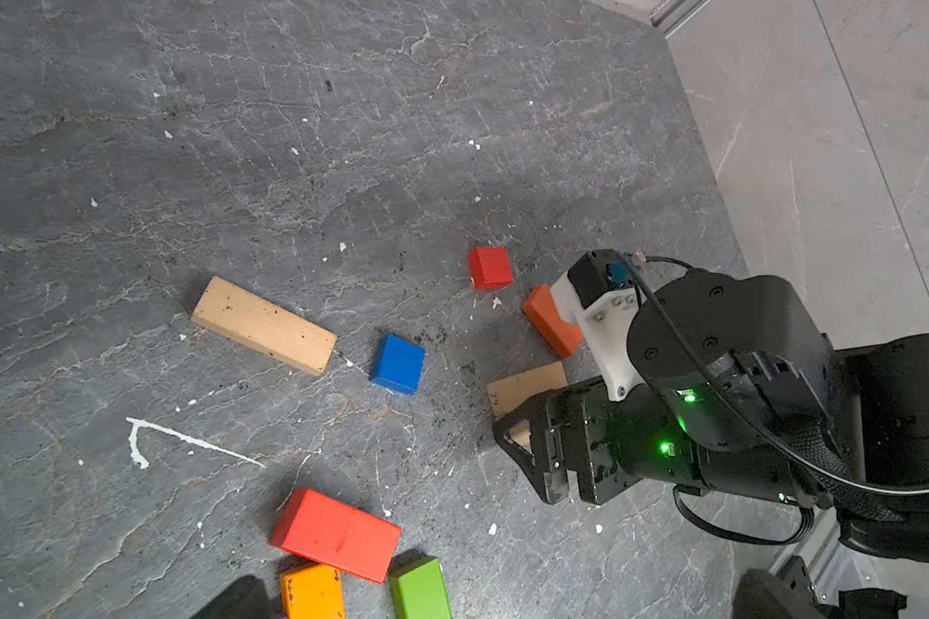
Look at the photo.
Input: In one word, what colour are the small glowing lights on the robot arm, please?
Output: Green
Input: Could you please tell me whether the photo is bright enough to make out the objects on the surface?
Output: Yes, the lighting is bright enough to see the objects clearly.
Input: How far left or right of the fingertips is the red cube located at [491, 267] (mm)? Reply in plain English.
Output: With respect to the gripper tips, the lateral displacement of the red cube located at [491, 267] is 6 mm left.
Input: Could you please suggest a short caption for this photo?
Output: Robot arm among scattered blocks
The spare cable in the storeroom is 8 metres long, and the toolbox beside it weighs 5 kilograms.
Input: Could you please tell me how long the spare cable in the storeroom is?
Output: The spare cable in the storeroom is 8 metres long.
